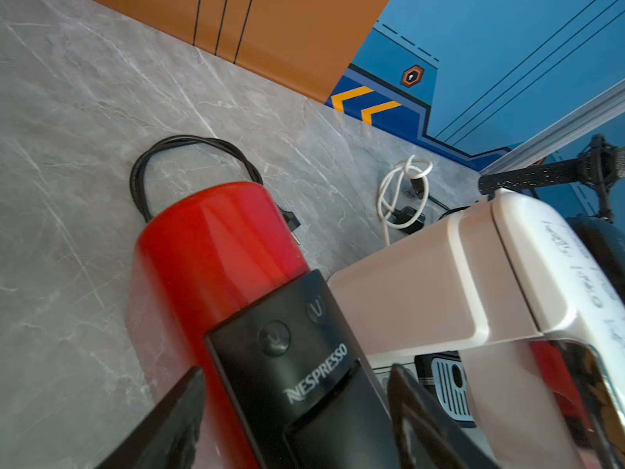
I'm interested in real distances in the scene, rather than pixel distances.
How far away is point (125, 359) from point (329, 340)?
0.222 metres

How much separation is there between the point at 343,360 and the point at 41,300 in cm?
27.0

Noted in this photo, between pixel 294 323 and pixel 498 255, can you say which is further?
pixel 498 255

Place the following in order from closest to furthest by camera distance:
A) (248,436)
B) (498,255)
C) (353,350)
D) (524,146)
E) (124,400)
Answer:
(248,436) < (353,350) < (498,255) < (124,400) < (524,146)

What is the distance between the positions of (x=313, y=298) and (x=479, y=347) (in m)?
0.162

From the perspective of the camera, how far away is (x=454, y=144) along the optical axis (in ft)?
2.437

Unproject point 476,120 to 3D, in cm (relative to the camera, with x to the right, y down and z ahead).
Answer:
(40.8, -26.6, 67.5)

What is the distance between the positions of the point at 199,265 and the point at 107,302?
0.644 ft

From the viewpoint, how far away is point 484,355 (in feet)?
0.670

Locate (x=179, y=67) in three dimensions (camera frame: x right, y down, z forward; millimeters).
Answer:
(-209, -244, 396)

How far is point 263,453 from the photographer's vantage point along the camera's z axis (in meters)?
0.097

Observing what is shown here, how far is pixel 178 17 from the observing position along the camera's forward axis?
1.360 ft

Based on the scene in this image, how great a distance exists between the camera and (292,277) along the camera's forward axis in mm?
124

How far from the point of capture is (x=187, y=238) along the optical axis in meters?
0.117

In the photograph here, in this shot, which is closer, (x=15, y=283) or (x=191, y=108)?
(x=15, y=283)

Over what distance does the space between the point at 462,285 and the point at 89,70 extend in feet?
1.581

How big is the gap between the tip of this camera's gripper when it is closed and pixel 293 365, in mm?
7

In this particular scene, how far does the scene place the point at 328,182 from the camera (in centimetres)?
45.9

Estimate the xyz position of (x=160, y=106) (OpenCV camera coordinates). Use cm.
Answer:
(-21.3, -16.7, 35.2)

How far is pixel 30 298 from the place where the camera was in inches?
8.38

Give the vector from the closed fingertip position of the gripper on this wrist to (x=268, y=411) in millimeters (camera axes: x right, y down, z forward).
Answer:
(-11, 12, 1)

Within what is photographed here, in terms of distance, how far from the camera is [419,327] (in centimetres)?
23.7

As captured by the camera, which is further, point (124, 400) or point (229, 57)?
point (229, 57)

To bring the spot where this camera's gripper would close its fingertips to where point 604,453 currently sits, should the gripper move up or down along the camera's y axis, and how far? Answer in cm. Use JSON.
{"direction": "down", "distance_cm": 6.0}

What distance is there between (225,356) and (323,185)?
373 mm

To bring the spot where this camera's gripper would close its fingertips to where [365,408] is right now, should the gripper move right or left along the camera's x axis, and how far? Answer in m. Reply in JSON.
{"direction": "right", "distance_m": 0.026}

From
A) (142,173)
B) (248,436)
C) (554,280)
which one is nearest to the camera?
(248,436)
